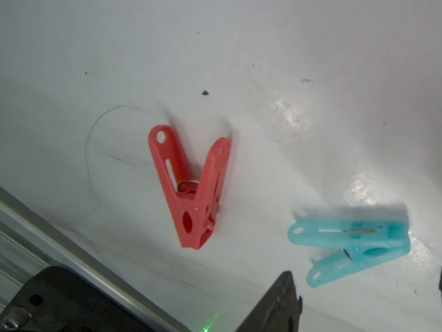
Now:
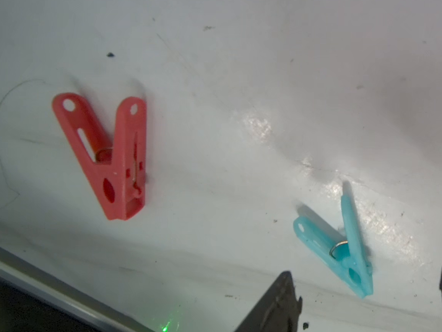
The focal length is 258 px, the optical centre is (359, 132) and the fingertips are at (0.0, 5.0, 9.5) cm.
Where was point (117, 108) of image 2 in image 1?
[209, 150]
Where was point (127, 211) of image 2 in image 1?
[200, 242]
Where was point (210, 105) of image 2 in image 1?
[292, 153]
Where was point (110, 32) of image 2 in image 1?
[208, 73]
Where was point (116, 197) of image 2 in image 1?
[192, 229]
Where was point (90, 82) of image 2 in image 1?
[181, 114]
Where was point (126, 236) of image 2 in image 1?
[192, 256]
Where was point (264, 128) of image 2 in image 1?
[340, 180]
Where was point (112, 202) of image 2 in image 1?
[188, 233]
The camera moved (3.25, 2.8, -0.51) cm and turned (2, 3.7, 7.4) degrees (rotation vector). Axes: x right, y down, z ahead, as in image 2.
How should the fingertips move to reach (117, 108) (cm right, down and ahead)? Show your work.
Same point in image 1: (209, 150)
Lens distortion: small
Without the rotation = (209, 150) rotated by (-2, -3.7, -7.4) degrees = (189, 181)
Disparity in y = 181 - 108 = 73 px
Pixels from centre = 181 - 132 = 49 px
Depth = (focal length * move down - pixels from centre * move ahead) / disparity = (258 * 2.8 - 49 * (-0.51)) / 73 = (722.4 - (-24.99)) / 73 = 747.39 / 73 = 10.2 cm
Right of the camera = (x - centre x) * depth / focal length = (117 - 359) * 10.2 / 258 = -9.6 cm
Down from the camera = (y - centre y) * depth / focal length = (108 - 132) * 10.2 / 258 = -0.9 cm
Offset = (right, down, depth) - fingertips = (-9.6, -0.9, 10.2) - (0.0, 5.0, 9.5) = (-9.6, -5.9, 0.7) cm
Is that point where the fingertips would close? no
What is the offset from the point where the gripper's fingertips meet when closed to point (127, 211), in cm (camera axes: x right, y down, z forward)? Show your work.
Same point in image 1: (200, 242)
Lens distortion: small
Without the rotation = (200, 242) rotated by (-2, -3.7, -7.4) degrees = (190, 280)
Disparity in y = 280 - 211 = 69 px
Pixels from centre = 280 - 132 = 148 px
Depth = (focal length * move down - pixels from centre * move ahead) / disparity = (258 * 2.8 - 148 * (-0.51)) / 69 = (722.4 - (-75.48)) / 69 = 797.88 / 69 = 11.6 cm
Right of the camera: about -10.5 cm
Down from the camera: about 3.3 cm
Offset = (right, down, depth) - fingertips = (-10.5, 3.3, 11.6) - (0.0, 5.0, 9.5) = (-10.5, -1.7, 2.1) cm
Is that point where the fingertips would close? no
